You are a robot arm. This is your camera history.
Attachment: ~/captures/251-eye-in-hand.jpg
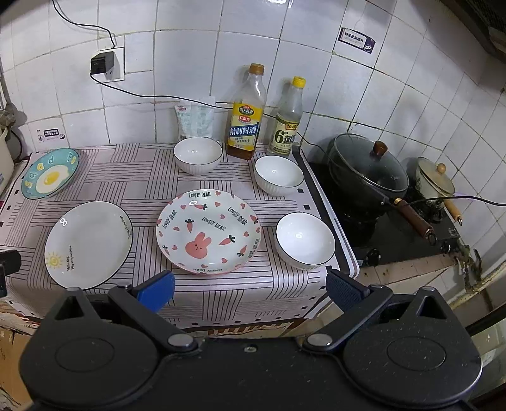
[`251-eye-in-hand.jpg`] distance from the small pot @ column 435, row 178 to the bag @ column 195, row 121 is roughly 859 mm
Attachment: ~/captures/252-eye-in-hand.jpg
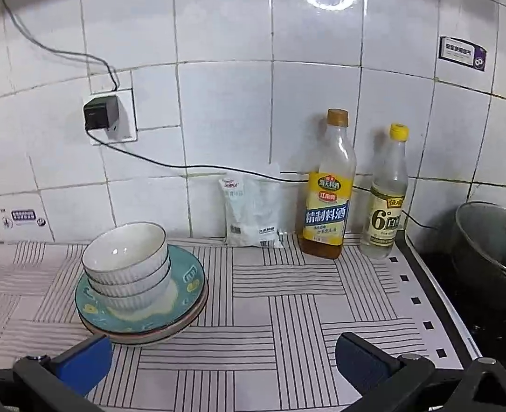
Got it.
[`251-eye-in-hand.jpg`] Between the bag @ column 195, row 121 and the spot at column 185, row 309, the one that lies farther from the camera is the bag @ column 195, row 121.
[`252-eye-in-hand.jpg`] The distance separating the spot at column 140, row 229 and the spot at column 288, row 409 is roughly 321 mm.
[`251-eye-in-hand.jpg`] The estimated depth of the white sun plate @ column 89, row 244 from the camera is 390 mm.
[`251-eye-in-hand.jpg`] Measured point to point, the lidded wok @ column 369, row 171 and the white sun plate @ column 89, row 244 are 676 mm apart.
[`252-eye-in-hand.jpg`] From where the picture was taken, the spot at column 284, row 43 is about 526 mm away.
